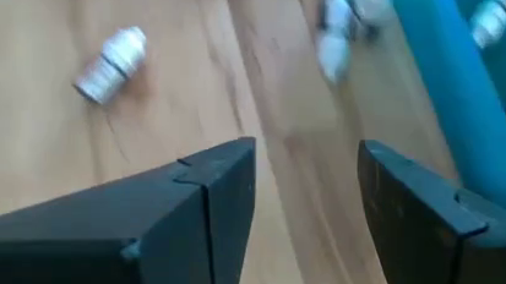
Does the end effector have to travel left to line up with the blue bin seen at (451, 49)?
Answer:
No
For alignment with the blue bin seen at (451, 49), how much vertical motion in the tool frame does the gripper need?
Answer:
Up: 0.2 inches
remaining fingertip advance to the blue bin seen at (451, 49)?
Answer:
3.4 inches
